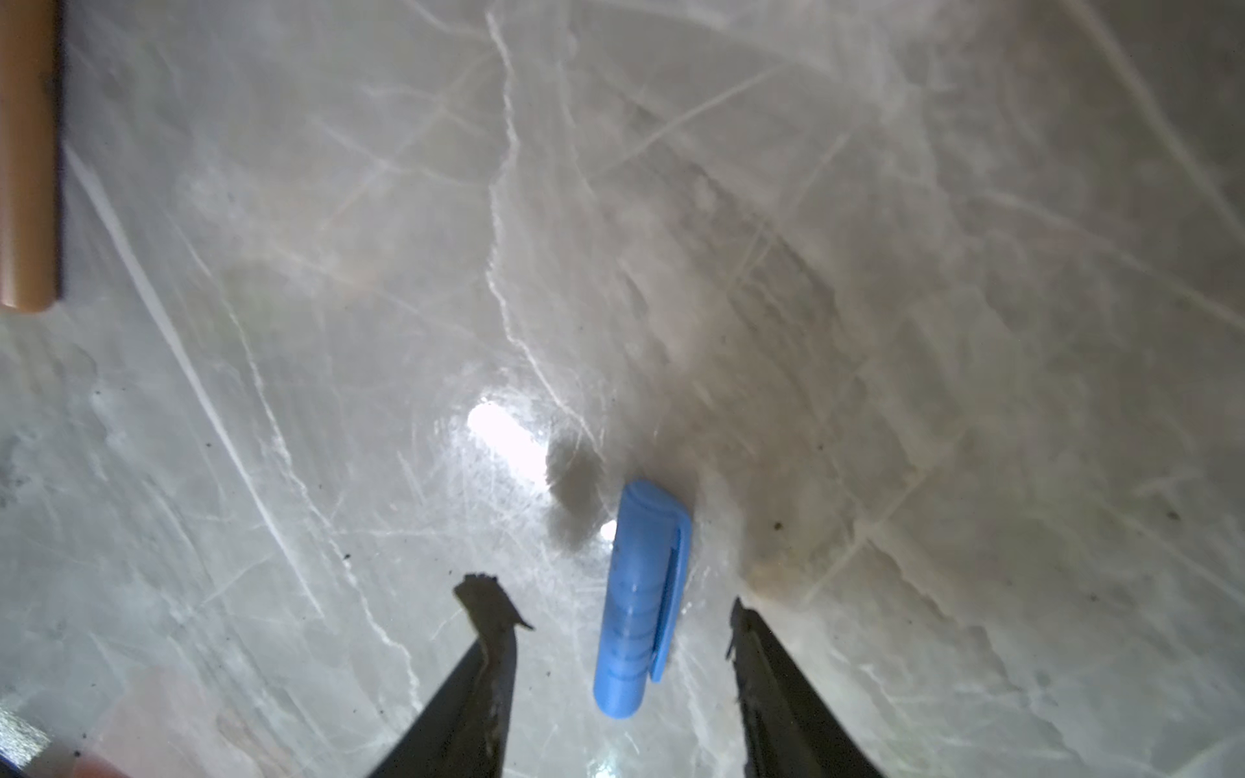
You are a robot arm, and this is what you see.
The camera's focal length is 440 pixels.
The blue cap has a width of 19 millimeters.
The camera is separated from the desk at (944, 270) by 79 millimeters.
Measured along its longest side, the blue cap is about 57 millimeters.
